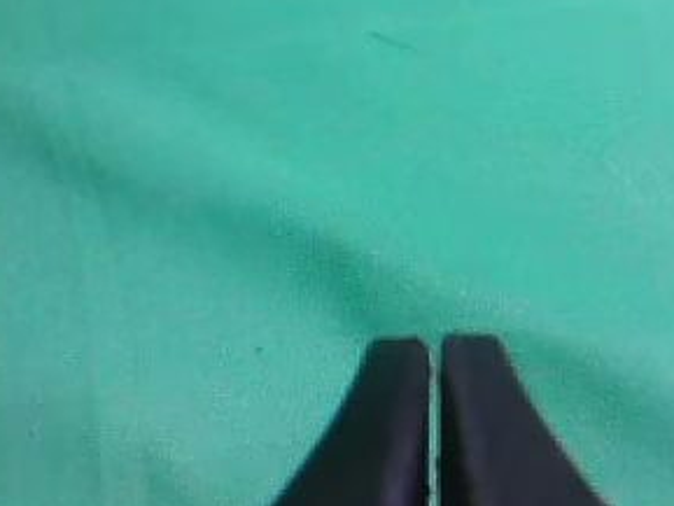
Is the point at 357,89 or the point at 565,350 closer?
the point at 565,350

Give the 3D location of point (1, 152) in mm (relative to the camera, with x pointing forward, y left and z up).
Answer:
(344, 98, 30)

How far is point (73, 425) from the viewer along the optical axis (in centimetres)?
28.3

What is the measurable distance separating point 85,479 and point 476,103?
14.6 centimetres

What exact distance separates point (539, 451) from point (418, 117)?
242 mm

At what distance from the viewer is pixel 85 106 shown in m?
0.351

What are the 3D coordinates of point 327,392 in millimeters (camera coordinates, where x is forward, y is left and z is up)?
(276, 2, -33)

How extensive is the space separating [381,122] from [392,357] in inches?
8.74

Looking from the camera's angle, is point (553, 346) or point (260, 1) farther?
point (260, 1)

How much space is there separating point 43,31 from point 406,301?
0.548 feet

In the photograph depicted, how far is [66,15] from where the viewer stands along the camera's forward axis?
381mm

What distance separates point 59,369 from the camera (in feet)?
0.964

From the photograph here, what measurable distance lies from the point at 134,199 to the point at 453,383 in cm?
23.0

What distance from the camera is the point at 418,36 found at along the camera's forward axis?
35.1cm

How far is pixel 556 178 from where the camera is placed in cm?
30.7

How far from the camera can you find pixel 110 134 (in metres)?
0.341

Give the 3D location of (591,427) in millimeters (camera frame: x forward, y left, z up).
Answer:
(262, -58, -39)

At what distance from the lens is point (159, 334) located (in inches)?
11.61

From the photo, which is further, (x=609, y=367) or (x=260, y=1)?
(x=260, y=1)

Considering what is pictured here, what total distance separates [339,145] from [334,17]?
5.8cm

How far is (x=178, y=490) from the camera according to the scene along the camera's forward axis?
0.269 meters
